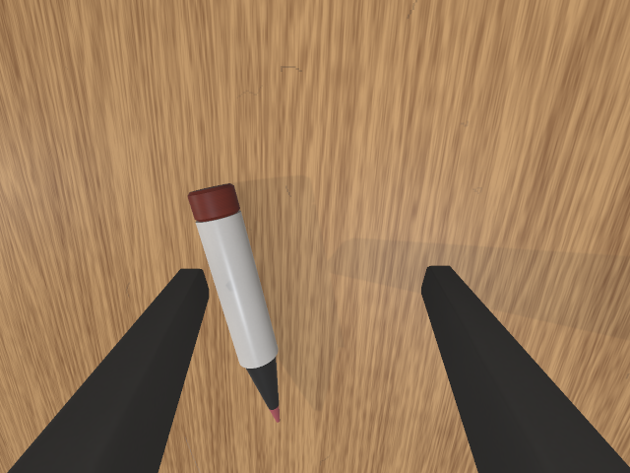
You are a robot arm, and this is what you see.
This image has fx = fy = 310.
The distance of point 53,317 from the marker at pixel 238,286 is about 0.114 meters.
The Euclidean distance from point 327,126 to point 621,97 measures 0.078 meters.
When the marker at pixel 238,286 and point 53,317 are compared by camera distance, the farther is point 53,317.
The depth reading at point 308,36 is 0.091 meters.
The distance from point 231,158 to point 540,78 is 0.094 meters.
